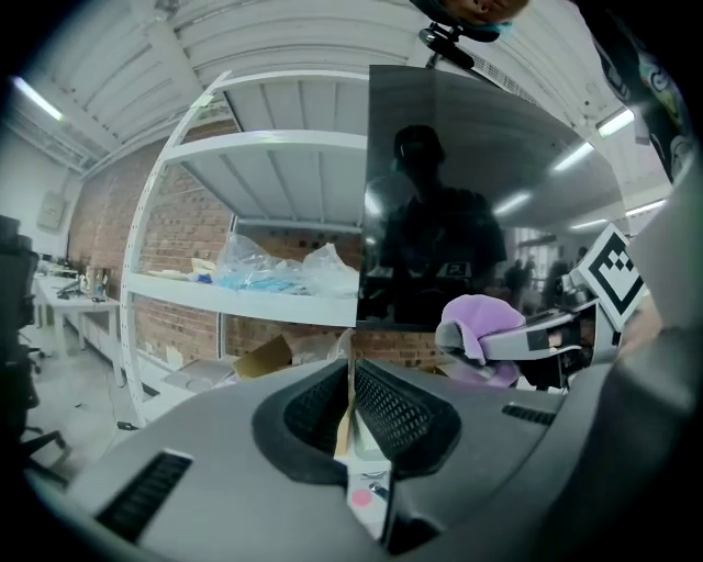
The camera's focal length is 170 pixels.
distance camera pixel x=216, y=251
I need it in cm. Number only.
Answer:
93.9
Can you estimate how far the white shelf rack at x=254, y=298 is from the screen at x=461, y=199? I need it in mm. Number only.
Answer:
449
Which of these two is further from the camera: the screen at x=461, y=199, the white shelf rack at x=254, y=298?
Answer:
white shelf rack
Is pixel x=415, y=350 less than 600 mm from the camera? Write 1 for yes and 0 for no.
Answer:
0
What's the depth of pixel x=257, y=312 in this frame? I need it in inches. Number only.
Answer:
12.0
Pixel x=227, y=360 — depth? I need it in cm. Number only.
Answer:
72.5
